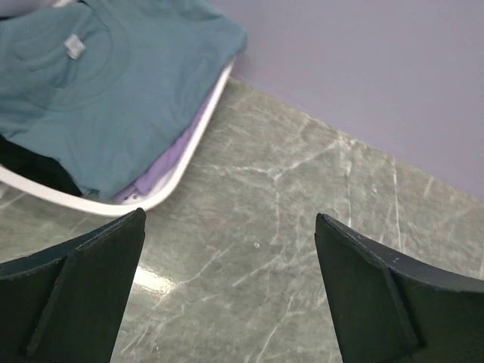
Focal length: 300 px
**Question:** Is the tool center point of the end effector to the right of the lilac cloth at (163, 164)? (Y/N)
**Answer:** Y.

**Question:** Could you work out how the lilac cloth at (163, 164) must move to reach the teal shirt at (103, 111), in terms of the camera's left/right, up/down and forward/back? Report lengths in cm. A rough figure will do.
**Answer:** 8 cm left, then 7 cm up, then 1 cm back.

